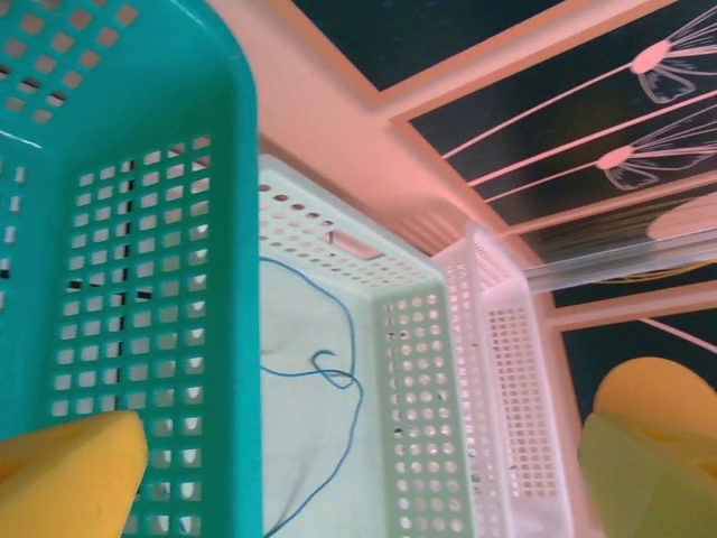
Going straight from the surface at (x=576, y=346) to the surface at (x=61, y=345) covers 80.0 cm.
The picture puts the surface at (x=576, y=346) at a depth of 78.8 cm.
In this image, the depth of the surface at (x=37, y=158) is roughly 20.9 cm.
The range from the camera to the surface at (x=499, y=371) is 62.8 cm.
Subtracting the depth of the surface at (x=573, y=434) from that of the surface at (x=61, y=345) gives -57.5 cm.
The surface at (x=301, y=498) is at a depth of 31.0 cm.
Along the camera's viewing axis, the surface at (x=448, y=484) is 37.0 cm out.
